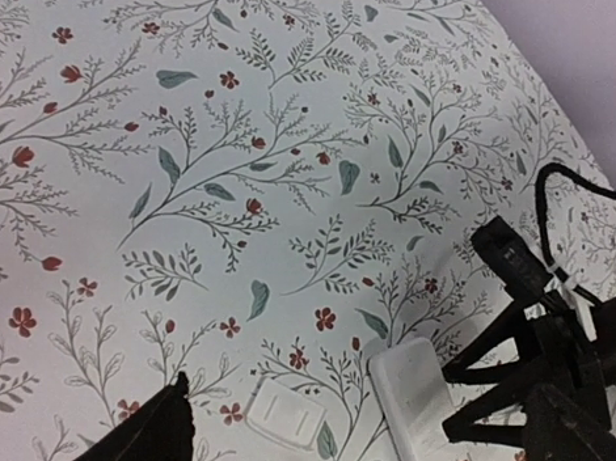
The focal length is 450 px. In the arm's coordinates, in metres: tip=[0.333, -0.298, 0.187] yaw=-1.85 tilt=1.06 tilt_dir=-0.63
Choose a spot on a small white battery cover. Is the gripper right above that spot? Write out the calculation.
Small white battery cover: pixel (285, 415)
Spot straight below the gripper: (197, 406)
Offset right in the picture ≈ 0.056 m
Offset up in the picture ≈ 0.000 m
Picture right, in the arm's axes = (cos(yaw), sin(yaw)) = (cos(-1.85), sin(-1.85)) = (-0.276, -0.961)
Picture up, in the arm's axes = (-sin(yaw), cos(yaw)) = (0.961, -0.276)
Move = offset right · picture right + offset up · picture up = 0.056 · (-0.276, -0.961) + 0.000 · (0.961, -0.276) = (-0.015, -0.054) m
Target = tip + move = (0.333, -0.298) + (-0.015, -0.054) = (0.318, -0.352) m
Distance to move = √((-0.015)² + (-0.054)²) = 0.056 m
Lined up (within 0.02 m)? 0.056 ≥ 0.02, so no
